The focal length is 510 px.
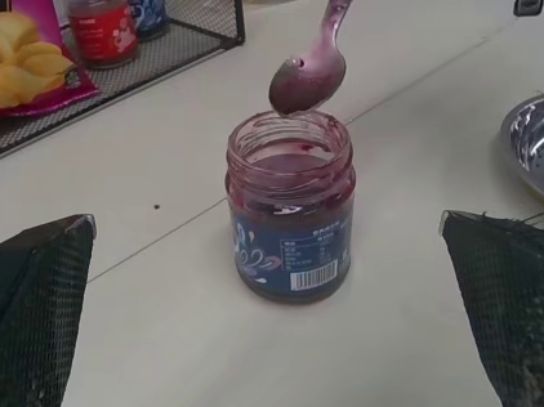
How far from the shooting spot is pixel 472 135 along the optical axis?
344 millimetres

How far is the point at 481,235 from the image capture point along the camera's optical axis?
9.3 cm

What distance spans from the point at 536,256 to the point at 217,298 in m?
0.19

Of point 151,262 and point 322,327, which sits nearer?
point 322,327

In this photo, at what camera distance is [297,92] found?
222mm

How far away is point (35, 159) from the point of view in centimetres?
35.4

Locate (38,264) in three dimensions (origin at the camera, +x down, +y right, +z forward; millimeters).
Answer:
(9, -34, 72)

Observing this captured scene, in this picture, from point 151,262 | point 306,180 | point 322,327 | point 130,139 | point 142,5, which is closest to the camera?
point 306,180

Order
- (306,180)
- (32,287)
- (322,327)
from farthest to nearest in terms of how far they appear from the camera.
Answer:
1. (322,327)
2. (306,180)
3. (32,287)

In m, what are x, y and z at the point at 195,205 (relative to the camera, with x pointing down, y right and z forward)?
(0.001, -0.047, 0.308)

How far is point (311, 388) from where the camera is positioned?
8.53 inches

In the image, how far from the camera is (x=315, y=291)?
24.0cm

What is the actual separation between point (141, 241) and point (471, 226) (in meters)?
0.22

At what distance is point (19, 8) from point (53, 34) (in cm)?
3.2

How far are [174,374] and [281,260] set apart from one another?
0.07 meters

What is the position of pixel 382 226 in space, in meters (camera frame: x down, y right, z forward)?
(0.012, 0.060, 0.286)

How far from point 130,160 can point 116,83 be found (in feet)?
0.39

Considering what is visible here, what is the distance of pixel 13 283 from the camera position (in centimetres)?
6.6

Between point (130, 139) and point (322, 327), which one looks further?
point (130, 139)

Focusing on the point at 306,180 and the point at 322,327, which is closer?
the point at 306,180

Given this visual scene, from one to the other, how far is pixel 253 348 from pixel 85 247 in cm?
15.3

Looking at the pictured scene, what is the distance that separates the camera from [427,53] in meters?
0.44

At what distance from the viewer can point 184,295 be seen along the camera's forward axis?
256 millimetres
